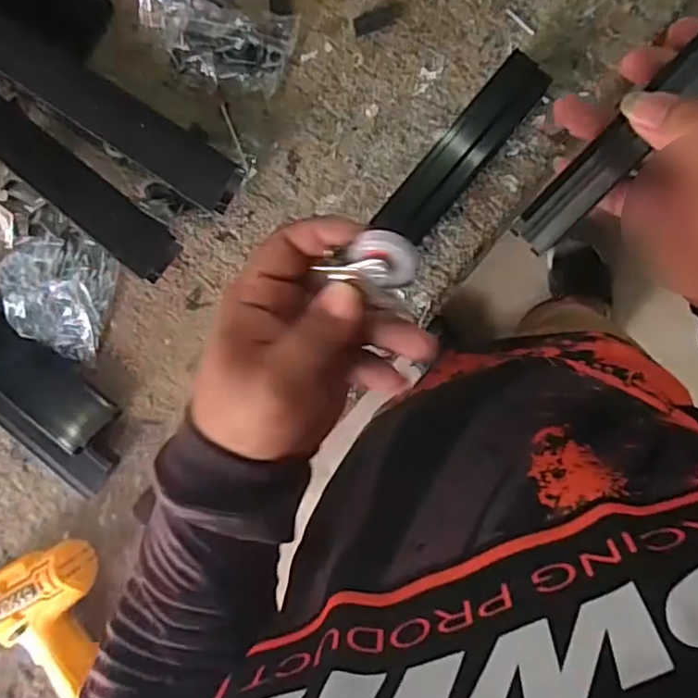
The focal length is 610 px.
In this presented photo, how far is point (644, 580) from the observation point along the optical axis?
207 mm

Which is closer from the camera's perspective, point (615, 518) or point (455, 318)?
point (615, 518)

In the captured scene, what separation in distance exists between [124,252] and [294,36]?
0.830 feet

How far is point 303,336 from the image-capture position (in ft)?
0.92

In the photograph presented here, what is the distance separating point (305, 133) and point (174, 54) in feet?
0.48

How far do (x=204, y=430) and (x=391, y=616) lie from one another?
0.12 m

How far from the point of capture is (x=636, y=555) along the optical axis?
21.8cm

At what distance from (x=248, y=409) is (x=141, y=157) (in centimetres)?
35.6

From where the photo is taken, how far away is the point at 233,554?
36.1 cm

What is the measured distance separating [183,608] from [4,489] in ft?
1.36

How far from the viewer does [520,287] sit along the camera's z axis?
4.548 ft

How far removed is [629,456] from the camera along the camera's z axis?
0.28 metres

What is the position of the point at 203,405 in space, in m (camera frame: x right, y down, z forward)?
(-0.071, 0.026, 0.300)

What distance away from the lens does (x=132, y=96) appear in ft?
1.87

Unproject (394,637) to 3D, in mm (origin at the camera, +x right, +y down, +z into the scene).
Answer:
(18, 112, 246)

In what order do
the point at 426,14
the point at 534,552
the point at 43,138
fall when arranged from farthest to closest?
the point at 43,138 → the point at 426,14 → the point at 534,552

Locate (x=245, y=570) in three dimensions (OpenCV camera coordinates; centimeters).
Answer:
(-6.0, 12.8, 36.7)

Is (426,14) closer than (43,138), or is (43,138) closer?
(426,14)

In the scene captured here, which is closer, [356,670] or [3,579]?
[356,670]

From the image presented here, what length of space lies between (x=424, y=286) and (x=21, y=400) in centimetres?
48.7

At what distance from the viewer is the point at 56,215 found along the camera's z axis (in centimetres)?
58.9

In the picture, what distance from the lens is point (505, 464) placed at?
29.8 cm

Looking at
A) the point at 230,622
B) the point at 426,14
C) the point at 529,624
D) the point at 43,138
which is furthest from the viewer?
the point at 43,138
